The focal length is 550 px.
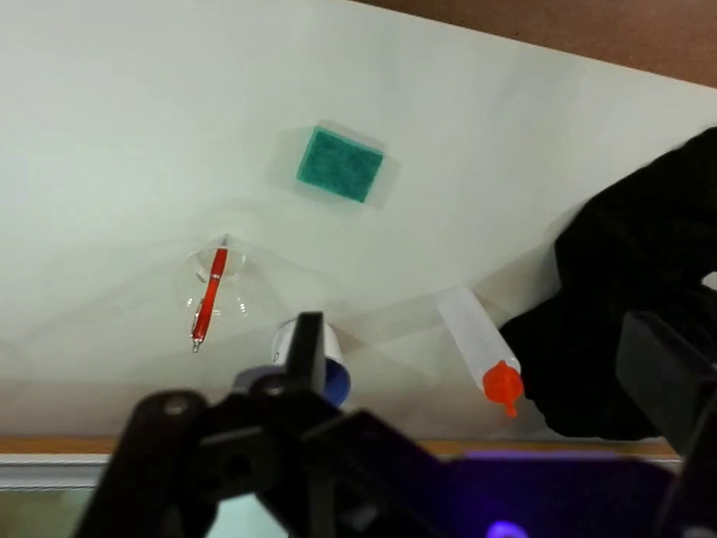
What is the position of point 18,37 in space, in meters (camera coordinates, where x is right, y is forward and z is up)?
(-0.310, 0.507, 0.211)

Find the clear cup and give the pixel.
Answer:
[230,267]

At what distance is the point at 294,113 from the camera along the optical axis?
0.58 meters

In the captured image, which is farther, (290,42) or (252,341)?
(252,341)

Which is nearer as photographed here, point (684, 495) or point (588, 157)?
point (684, 495)

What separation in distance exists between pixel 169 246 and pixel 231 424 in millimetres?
553

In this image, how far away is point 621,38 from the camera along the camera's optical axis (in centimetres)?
137.9

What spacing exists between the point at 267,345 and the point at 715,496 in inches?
26.33

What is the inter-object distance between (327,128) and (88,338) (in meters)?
0.38

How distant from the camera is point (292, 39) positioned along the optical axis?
0.55 m

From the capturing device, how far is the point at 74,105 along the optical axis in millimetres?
542

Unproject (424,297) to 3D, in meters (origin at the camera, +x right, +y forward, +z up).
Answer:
(0.088, 0.729, -0.038)

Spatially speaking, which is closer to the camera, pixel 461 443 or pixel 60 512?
pixel 60 512

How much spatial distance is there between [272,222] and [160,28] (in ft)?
0.74

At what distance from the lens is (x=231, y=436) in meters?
0.11

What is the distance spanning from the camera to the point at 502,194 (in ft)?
2.21

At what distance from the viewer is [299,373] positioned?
0.12 metres

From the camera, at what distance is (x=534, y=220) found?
69.9 centimetres
